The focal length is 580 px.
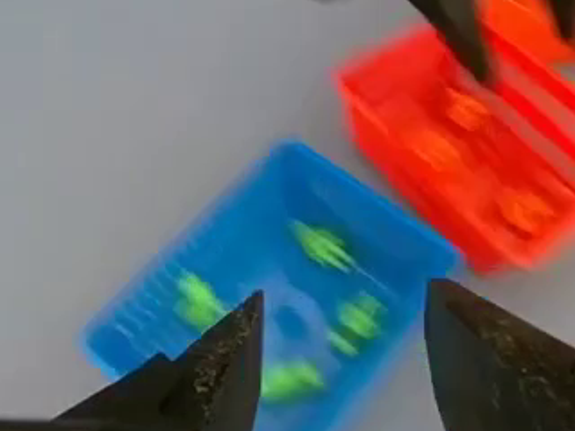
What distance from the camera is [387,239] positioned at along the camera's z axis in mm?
310

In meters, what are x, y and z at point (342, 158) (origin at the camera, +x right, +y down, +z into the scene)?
(0.036, -0.037, 0.382)

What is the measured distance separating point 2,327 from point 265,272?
150mm

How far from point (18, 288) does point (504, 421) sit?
31.8 centimetres

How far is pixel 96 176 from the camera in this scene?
37.2 centimetres

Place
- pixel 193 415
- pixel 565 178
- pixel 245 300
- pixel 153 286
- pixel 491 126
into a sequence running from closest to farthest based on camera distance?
pixel 193 415 → pixel 245 300 → pixel 153 286 → pixel 565 178 → pixel 491 126

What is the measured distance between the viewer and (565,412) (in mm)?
62

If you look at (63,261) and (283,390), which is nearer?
(283,390)

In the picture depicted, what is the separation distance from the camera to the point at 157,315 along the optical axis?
0.297 m

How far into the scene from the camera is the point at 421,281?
31.1 centimetres

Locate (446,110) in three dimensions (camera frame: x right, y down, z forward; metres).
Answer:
(0.109, -0.072, 0.399)

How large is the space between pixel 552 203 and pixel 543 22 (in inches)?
4.89

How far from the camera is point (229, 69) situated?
0.419m

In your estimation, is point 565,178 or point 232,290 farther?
point 565,178

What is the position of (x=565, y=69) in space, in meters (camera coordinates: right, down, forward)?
(0.202, -0.107, 0.424)

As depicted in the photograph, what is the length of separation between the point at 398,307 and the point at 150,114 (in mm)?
211

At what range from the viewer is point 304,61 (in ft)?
1.388

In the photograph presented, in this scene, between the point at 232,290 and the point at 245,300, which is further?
the point at 232,290

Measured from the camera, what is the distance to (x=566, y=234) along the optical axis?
0.961ft

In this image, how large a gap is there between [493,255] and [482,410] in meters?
0.238

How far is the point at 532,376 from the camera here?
0.069m

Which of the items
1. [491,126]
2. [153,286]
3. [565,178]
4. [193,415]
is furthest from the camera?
[491,126]

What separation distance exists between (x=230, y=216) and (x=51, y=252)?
12.0cm
